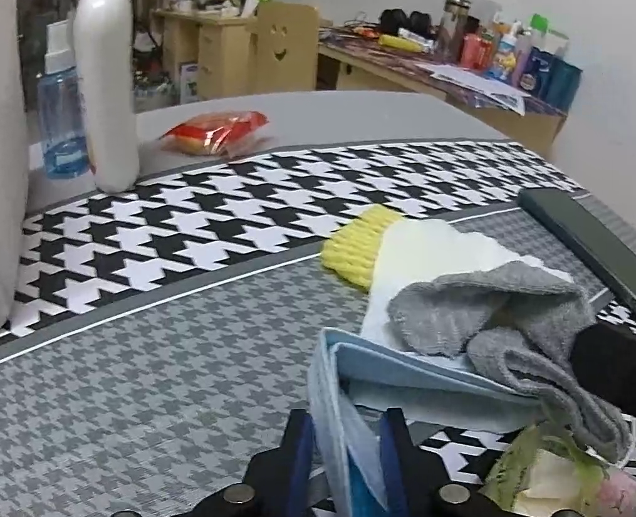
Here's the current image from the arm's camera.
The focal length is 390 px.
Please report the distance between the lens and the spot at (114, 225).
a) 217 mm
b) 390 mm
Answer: a
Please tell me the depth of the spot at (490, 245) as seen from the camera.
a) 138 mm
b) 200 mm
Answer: b
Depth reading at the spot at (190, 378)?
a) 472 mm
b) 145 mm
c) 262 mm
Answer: b
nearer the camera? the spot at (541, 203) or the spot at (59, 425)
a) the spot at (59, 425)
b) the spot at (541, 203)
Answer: a
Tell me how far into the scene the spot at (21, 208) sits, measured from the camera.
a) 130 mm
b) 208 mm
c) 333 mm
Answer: b
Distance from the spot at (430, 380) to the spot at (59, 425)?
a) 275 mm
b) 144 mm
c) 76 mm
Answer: b
